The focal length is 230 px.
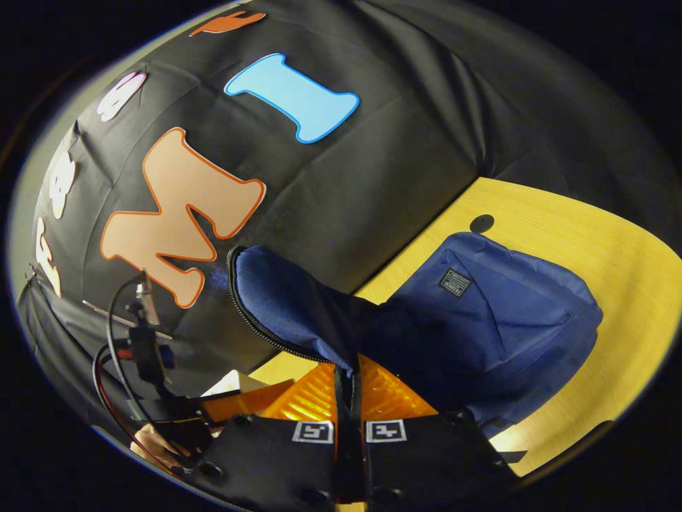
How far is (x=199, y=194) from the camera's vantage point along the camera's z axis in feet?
1.199

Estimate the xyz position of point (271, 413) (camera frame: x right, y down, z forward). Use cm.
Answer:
(-2.9, 7.1, 6.7)

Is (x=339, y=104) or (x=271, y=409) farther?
(x=339, y=104)

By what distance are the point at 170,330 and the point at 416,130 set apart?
0.835 metres

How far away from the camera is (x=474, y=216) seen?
0.409 m

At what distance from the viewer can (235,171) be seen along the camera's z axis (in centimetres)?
37.2

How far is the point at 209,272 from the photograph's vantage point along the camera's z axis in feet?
1.408

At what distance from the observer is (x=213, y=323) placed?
49.1 cm

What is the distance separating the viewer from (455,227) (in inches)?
17.30

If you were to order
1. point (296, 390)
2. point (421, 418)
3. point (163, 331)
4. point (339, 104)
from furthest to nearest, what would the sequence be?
point (163, 331) → point (339, 104) → point (296, 390) → point (421, 418)

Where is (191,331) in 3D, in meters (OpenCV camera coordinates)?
(-0.413, 0.230, 0.490)

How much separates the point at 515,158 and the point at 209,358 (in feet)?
3.525

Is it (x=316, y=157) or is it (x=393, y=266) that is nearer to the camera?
(x=316, y=157)

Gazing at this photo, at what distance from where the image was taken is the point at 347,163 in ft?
1.332

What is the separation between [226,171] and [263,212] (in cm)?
12.1

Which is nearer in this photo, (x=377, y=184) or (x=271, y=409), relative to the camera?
(x=271, y=409)

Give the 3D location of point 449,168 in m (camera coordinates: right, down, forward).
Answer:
(0.245, -0.230, 0.440)

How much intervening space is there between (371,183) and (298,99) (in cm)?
25.4

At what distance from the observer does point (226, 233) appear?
409 mm

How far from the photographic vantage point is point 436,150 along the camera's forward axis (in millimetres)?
414

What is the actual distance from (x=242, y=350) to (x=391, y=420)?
25.17 inches

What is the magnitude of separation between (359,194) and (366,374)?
39.5 centimetres

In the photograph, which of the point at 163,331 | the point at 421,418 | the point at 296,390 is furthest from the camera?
the point at 163,331
